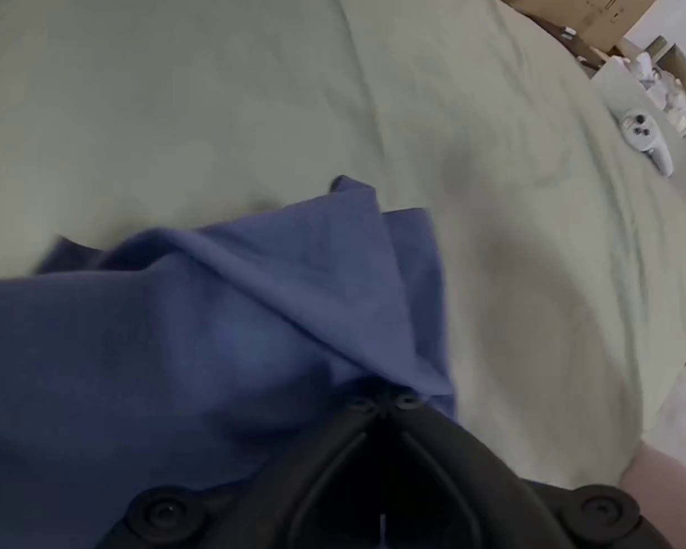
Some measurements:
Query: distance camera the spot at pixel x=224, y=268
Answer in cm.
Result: 10.2 cm
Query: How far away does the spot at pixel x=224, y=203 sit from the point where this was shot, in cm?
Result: 12.7 cm
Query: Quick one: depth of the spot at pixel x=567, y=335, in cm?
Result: 14.8 cm
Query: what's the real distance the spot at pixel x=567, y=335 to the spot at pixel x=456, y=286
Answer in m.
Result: 0.080 m
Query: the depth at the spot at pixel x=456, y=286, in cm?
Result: 14.1 cm
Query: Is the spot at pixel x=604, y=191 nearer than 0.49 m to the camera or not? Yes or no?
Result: yes
